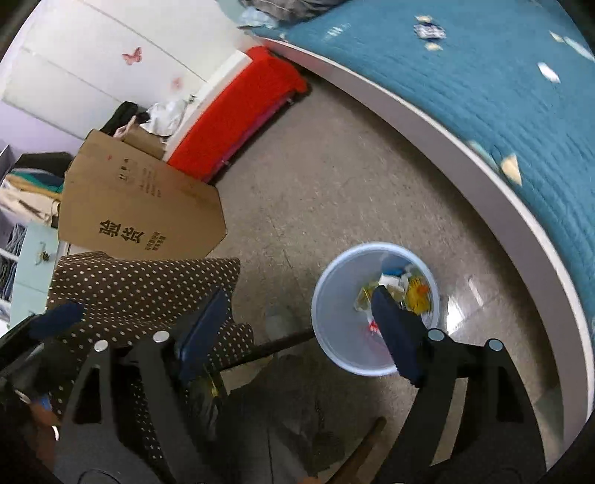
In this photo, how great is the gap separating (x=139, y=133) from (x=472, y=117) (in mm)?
1329

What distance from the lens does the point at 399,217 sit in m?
0.659

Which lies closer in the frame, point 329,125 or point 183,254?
point 329,125

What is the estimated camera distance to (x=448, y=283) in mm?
520

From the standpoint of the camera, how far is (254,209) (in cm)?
104.7

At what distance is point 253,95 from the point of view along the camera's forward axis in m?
0.965

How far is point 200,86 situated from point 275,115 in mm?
517

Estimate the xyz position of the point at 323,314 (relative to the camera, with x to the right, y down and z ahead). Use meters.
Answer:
(0.053, 0.179, 0.461)

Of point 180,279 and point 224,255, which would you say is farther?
point 224,255

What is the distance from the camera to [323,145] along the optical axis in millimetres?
921

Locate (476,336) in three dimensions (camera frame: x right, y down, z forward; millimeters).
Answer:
(476, 286, 424)

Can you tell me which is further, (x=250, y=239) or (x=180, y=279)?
(x=250, y=239)

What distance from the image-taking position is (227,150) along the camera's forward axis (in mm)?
1151

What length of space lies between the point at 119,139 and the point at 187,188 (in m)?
0.474

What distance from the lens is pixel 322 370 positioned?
2.151ft

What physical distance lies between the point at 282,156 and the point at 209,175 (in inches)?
18.61

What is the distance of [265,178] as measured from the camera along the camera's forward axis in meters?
1.066
